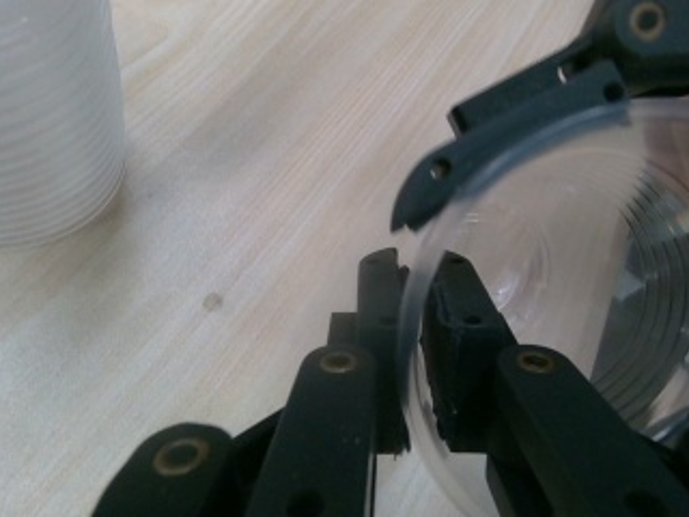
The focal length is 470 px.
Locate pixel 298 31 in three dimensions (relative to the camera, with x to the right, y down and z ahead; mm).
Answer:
(-21, -104, 215)

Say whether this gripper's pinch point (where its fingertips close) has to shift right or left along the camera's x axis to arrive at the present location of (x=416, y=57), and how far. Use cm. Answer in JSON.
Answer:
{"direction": "right", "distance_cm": 2.2}

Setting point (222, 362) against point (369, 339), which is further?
point (222, 362)

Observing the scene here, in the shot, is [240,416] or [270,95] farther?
[270,95]

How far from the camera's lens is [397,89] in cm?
22.4

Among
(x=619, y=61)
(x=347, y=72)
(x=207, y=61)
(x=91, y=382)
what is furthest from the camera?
(x=347, y=72)

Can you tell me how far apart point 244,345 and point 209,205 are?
0.172 feet

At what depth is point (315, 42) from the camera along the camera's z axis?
216mm

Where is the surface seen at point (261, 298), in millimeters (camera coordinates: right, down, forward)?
(-29, 14, 167)

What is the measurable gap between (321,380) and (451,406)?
0.023 metres

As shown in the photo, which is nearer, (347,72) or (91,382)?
(91,382)

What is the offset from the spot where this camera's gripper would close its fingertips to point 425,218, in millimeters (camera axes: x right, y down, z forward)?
(-3, -14, -43)

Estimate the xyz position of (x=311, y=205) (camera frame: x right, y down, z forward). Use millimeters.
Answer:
(-13, -21, 186)

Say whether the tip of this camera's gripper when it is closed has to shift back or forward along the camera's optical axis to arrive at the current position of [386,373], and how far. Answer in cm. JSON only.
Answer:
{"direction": "back", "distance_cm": 3.6}

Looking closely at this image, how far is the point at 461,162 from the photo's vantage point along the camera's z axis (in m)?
0.065

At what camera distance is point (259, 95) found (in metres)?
0.196

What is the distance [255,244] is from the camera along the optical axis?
17.3cm

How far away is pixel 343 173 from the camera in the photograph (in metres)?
0.197

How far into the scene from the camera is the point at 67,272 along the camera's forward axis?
0.149m

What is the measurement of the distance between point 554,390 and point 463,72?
8.75 inches

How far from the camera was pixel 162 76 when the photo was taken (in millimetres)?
183

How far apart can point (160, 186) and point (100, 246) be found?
29mm

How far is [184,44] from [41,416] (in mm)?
145

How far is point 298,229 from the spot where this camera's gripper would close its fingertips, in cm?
7.8

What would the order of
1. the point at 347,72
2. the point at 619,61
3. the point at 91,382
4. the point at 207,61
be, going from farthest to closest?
the point at 347,72, the point at 207,61, the point at 91,382, the point at 619,61

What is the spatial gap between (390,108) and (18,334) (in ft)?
0.552

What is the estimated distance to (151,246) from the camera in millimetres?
160
